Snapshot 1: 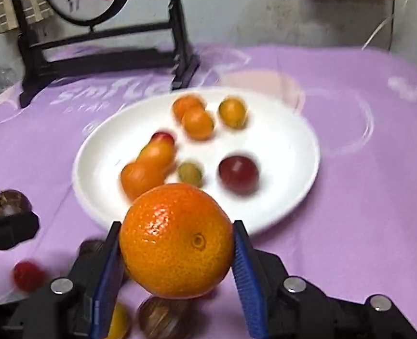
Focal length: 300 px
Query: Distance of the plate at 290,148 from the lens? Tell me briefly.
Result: The plate at 290,148 appears at a camera distance of 31.7cm.
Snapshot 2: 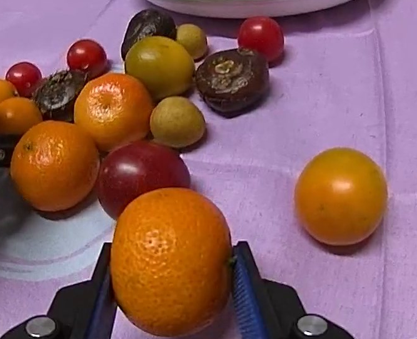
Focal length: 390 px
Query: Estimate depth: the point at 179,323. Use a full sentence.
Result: The distance between the lens and the point at 179,323 is 9.8cm.
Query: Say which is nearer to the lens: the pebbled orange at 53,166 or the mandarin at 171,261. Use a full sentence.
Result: Between the pebbled orange at 53,166 and the mandarin at 171,261, the one that comes first in depth is the mandarin.
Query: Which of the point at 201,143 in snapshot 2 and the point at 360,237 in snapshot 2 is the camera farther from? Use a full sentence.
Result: Seen from the camera, of the point at 201,143 in snapshot 2 and the point at 360,237 in snapshot 2 the further one is the point at 201,143 in snapshot 2.
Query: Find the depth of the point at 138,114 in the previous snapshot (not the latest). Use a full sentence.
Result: Looking through the camera, the point at 138,114 in the previous snapshot (not the latest) is about 38.1cm away.
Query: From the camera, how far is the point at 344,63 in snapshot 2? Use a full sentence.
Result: Measured from the camera, the point at 344,63 in snapshot 2 is 22.6cm away.
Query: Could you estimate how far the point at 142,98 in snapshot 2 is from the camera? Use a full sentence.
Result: Measured from the camera, the point at 142,98 in snapshot 2 is 19.8cm away.
